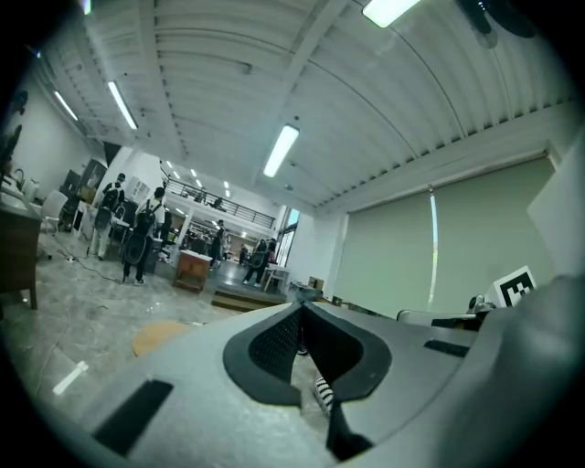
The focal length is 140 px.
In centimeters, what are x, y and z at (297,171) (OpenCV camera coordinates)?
(-0.8, -125.7, 258.9)

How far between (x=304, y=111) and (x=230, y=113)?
1.095 m

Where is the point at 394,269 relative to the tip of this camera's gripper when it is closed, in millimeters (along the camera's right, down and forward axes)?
(1401, 447, 1652)

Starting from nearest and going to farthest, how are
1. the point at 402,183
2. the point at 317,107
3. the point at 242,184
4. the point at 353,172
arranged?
1. the point at 317,107
2. the point at 402,183
3. the point at 353,172
4. the point at 242,184

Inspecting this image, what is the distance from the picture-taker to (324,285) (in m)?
2.657

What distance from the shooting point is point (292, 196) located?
11.980 feet

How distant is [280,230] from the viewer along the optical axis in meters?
5.006

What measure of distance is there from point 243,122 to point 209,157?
1543mm

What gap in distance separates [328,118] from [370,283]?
2.453m

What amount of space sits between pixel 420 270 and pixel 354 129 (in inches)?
78.64

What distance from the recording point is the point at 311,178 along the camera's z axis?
271.4 centimetres

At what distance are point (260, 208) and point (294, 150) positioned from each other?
345.3 centimetres

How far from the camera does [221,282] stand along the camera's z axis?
2999 millimetres

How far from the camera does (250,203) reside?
5.158 metres

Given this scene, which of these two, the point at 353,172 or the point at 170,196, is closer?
the point at 353,172

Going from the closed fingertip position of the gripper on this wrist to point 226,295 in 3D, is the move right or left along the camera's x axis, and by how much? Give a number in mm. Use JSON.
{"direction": "left", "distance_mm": 1495}

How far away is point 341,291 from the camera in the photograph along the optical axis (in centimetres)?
251.4

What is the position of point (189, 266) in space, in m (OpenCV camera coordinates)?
(-2.120, 0.617, 2.281)

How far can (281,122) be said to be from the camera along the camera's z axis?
1585mm

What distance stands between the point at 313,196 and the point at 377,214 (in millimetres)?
1641

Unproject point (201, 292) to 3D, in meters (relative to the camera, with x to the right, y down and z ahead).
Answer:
(-2.014, 1.214, 2.435)

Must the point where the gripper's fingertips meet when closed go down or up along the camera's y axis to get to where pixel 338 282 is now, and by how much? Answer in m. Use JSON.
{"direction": "down", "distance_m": 0.913}

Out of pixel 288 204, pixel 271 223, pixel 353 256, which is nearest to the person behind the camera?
pixel 353 256

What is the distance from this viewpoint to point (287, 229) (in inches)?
198.71

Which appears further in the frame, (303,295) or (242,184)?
(242,184)

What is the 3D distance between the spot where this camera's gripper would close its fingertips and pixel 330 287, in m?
2.787

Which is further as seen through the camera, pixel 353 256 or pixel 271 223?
pixel 271 223
